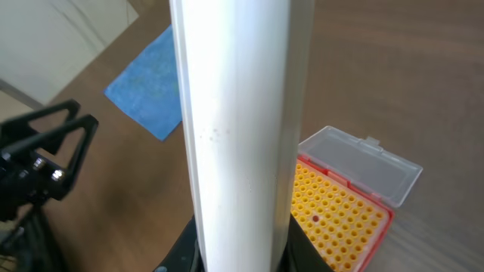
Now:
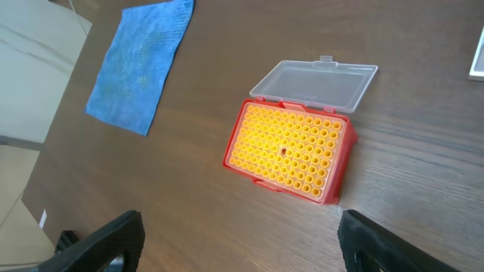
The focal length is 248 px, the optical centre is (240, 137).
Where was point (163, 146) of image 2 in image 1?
[177, 160]
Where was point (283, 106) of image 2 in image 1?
[328, 174]
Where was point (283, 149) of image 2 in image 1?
[315, 217]
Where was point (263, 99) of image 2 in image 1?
[308, 159]
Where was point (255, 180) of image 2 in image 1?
hidden
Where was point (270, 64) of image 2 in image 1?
[313, 123]
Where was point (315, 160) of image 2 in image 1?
[349, 241]
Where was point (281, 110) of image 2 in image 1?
[324, 177]
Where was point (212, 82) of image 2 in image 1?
hidden
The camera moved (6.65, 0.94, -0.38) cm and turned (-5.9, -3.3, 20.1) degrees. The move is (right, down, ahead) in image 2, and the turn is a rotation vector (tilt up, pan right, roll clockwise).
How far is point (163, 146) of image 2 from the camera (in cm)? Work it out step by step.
Match in image 1: (177, 160)
Lens distortion: small
With the camera's turn undone = (177, 160) rotated by (5.9, 3.3, -20.1) degrees = (199, 152)
Disparity in x = 199 - 163 = 36 px
Pixels from centre = 199 - 240 = -41 px
Depth = (focal length · move right - pixels from centre · move ahead) / disparity = (248 · 6.65 - (-41) · (-0.38)) / 36 = (1649.2 - 15.58) / 36 = 1633.62 / 36 = 45.4 cm
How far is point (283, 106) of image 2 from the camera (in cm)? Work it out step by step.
Match in image 1: (328, 174)
Lens distortion: small
With the camera's turn undone = (328, 174) rotated by (5.9, 3.3, -20.1) degrees = (347, 114)
Disparity in x = 347 - 283 = 64 px
Pixels from centre = 347 - 240 = 107 px
Depth = (focal length · move right - pixels from centre · move ahead) / disparity = (248 · 6.65 - 107 · (-0.38)) / 64 = (1649.2 - (-40.66)) / 64 = 1689.86 / 64 = 26.4 cm
